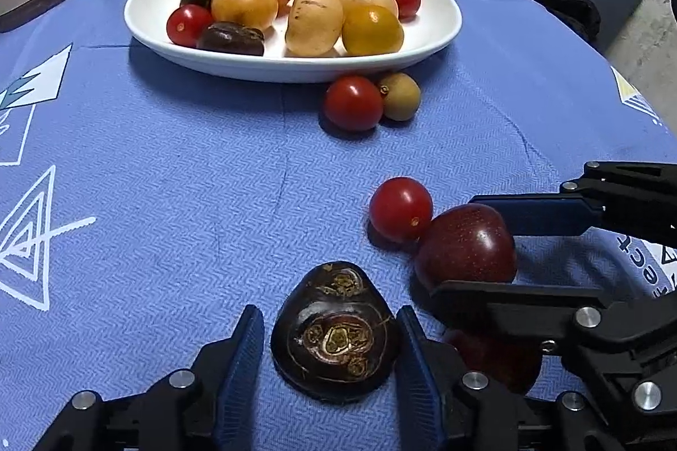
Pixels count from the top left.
To grasp the dark wrinkled fruit located at (336, 336), what opening width is needed (cm)? Digits only.
=> 4.3
Is the dark wrinkled fruit located at (336, 336) or the white plate the nearer one?
=> dark wrinkled fruit
What's the depth to the dark brown fruit located at (467, 243) (cm)? Digits only.
=> 11.4
